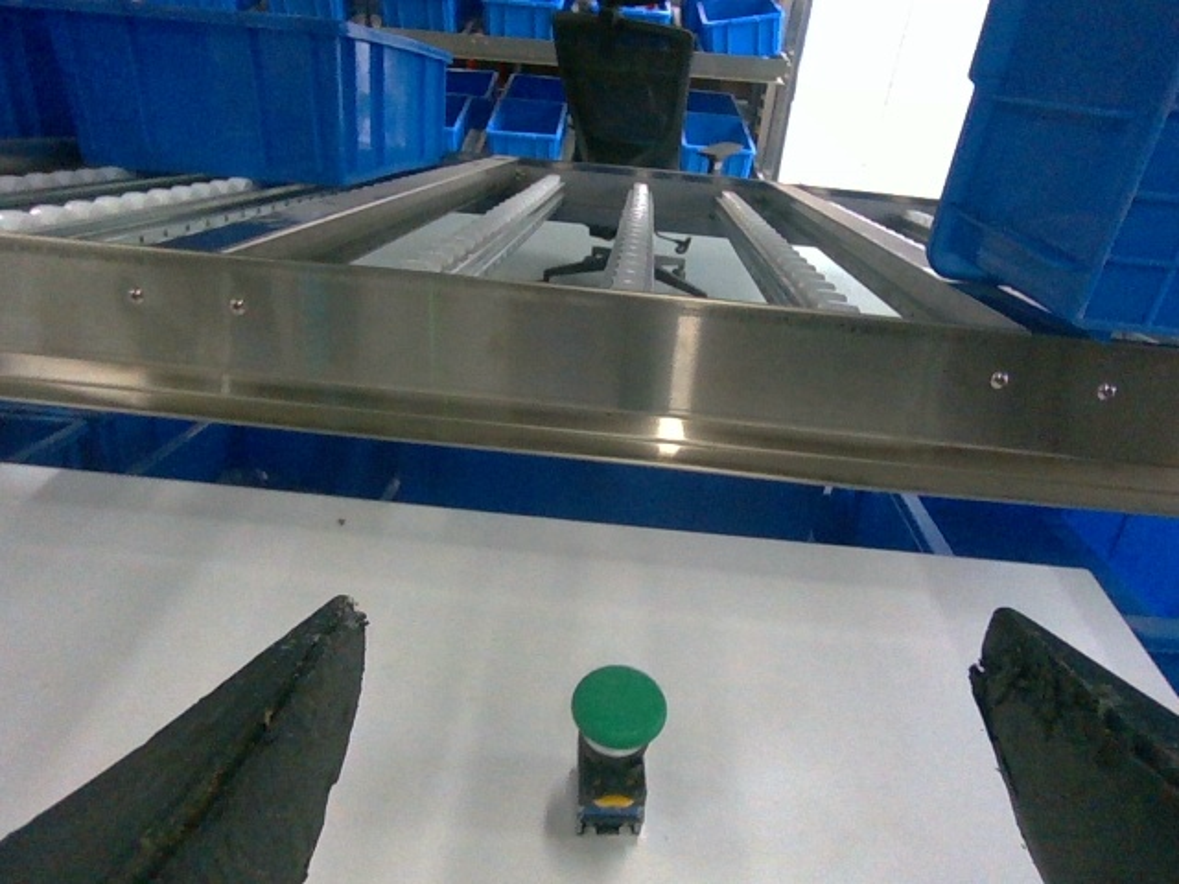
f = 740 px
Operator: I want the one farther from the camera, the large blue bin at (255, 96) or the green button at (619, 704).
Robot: The large blue bin, by depth.
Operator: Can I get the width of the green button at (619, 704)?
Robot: I'd say 3.7 cm.
